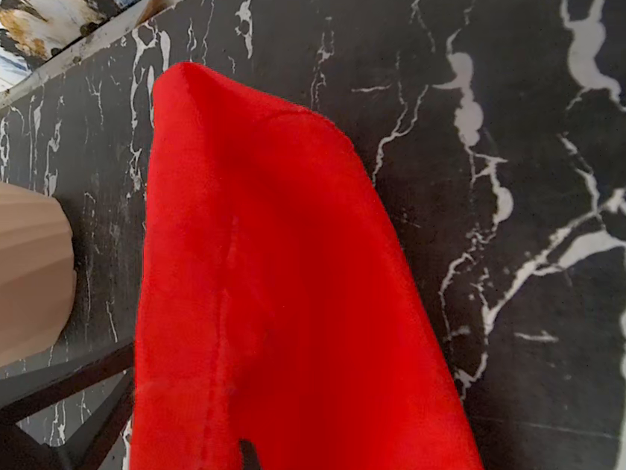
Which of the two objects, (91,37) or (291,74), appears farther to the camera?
(91,37)

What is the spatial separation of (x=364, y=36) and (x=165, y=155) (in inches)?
4.04

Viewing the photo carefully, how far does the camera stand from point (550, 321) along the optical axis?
15.5 cm

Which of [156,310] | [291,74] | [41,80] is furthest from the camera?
[41,80]

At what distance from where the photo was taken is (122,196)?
29.1 cm

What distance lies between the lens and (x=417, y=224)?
177 millimetres

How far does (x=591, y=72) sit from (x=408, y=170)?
58 mm

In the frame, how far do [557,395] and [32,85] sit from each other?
17.35 inches

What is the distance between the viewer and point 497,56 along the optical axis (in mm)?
161

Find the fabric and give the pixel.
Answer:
(279,306)

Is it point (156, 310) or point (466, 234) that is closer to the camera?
point (156, 310)

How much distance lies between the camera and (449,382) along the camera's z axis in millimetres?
159

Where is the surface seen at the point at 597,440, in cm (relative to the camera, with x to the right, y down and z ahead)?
(7.1, 4.8, 14.9)

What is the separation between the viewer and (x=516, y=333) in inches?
6.32

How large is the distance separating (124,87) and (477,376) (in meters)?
0.241

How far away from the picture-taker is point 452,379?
0.527 feet

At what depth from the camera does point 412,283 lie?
16.3 cm

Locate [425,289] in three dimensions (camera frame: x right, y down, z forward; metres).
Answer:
(0.035, 0.016, 0.176)
